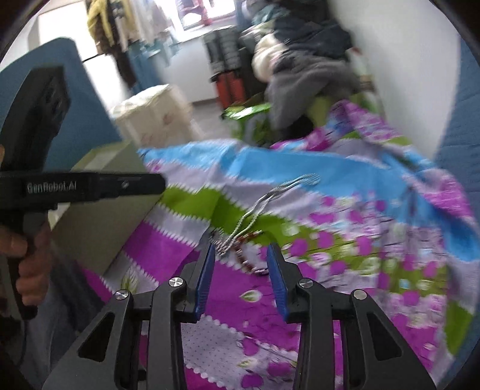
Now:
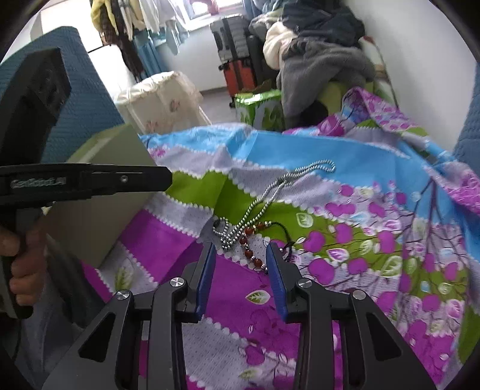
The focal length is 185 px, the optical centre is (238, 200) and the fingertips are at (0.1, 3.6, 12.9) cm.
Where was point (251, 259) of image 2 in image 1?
[243, 263]
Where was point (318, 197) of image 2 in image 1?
[303, 208]
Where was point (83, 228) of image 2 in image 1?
[89, 238]
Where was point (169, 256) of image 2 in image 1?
[170, 264]
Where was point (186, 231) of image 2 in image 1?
[185, 241]
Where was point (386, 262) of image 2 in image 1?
[364, 263]
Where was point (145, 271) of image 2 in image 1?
[149, 277]
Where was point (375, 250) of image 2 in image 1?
[354, 252]
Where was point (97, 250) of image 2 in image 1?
[102, 257]
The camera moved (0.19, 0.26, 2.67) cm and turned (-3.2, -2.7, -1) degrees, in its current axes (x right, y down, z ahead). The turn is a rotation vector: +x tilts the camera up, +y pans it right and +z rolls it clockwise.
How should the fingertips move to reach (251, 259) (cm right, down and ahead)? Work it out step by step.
In image 1: (243, 263)
Lens distortion: small
With the camera's turn undone = (243, 263) rotated by (3.2, 2.7, 1) degrees = (251, 252)
Disparity in y = 252 - 259 = -7 px, too small to triangulate
Estimated depth ≈ 16.5 cm
Right of the camera ≈ 1.2 cm
Down from the camera ≈ 5.5 cm
Offset = (right, down, depth) - fingertips = (1.2, 5.5, 16.5) - (0.1, 3.6, 12.9) = (1.1, 1.9, 3.6) cm
Between the fingers? no
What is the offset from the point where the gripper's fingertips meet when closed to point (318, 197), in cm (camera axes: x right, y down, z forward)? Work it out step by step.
In image 1: (303, 208)
Lens distortion: small
With the camera's turn undone = (303, 208) rotated by (3.2, 2.7, 1) degrees = (313, 199)
Disparity in x = 313 - 318 = -5 px, too small to triangulate
Estimated depth ≈ 19.1 cm
Right of the camera ≈ 8.9 cm
Down from the camera ≈ -0.3 cm
Offset = (right, down, depth) - fingertips = (8.9, -0.3, 19.1) - (0.1, 3.6, 12.9) = (8.8, -3.9, 6.2) cm
Between the fingers? no
